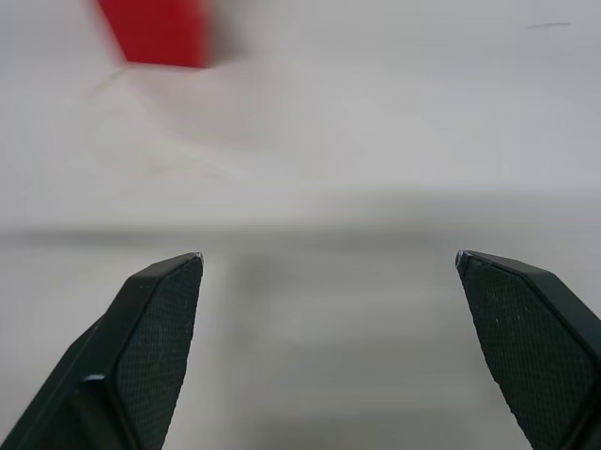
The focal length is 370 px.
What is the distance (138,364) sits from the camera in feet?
0.207

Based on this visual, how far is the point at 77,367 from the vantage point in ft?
0.189

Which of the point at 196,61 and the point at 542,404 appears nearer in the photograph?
the point at 542,404

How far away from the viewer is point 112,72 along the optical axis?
13.3cm

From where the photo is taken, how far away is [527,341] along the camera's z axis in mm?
72

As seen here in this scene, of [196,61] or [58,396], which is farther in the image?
[196,61]

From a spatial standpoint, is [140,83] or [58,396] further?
[140,83]

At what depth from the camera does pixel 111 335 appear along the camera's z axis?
0.062 metres

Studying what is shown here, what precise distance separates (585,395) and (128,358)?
0.246 feet

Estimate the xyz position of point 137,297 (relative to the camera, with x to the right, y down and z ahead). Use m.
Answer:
(-0.030, 0.014, 0.069)

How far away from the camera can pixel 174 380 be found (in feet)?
0.257

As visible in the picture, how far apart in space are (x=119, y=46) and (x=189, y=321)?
10.5cm

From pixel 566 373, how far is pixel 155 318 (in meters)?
0.073

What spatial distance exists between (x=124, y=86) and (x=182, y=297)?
89mm

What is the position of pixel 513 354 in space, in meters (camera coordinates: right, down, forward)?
(0.045, 0.027, 0.077)

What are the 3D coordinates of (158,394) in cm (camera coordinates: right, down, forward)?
(-2.6, 3.2, 7.0)

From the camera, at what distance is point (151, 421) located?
0.067 metres

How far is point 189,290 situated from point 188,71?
0.289 feet

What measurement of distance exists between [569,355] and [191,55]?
0.143 m

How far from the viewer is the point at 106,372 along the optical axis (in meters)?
0.057

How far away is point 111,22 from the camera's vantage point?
0.126 m
